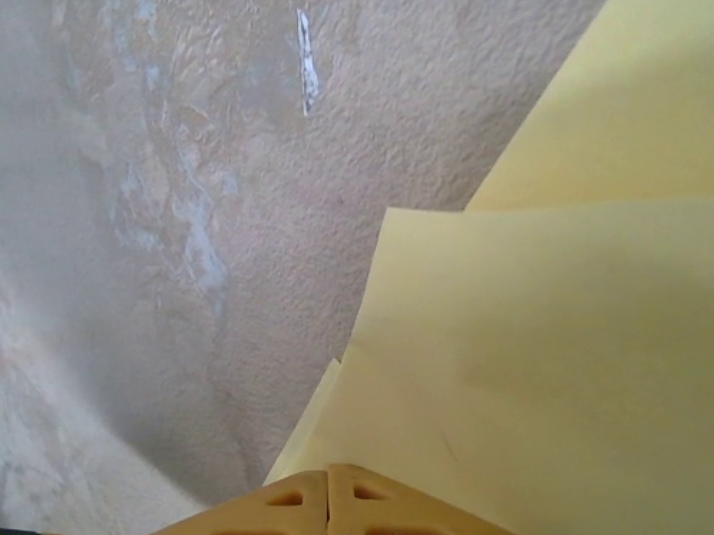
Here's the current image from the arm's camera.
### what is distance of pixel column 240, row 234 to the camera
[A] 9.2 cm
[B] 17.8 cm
A

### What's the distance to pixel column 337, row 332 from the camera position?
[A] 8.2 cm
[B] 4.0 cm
A

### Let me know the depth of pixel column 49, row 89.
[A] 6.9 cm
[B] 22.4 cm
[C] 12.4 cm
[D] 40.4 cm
C

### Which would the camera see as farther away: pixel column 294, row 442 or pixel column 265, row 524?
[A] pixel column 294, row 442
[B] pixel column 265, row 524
A

